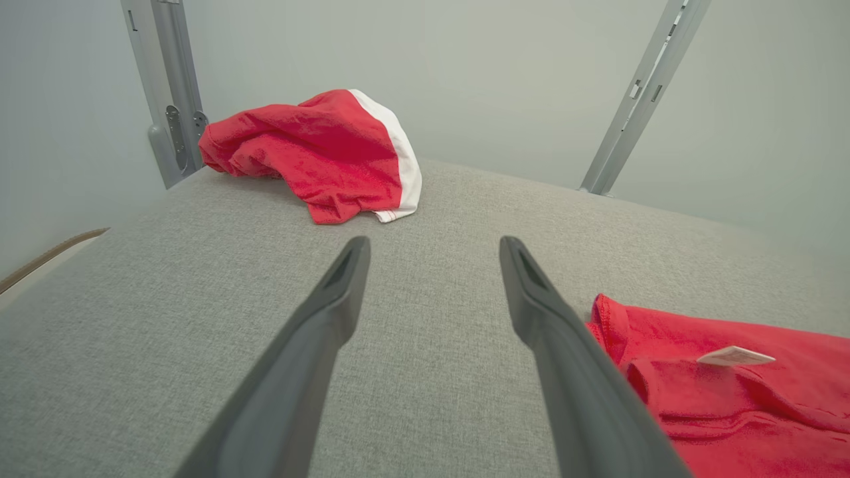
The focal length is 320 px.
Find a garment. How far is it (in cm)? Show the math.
Position in the image: (329, 143)
Edge pixels: (297, 106), (324, 223)
Apparent size = √((324 − 297)² + (223 − 106)²) = 120 px
True size ≈ 11.4 cm
Depth = focal length × true size / apparent size = 320 × 11.4 / 120 = 30.4 cm
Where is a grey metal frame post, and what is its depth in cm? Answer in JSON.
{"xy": [674, 34], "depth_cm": 61.0}
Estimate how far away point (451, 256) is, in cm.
29.5
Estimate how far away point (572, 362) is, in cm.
6.4
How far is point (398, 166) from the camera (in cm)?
33.1
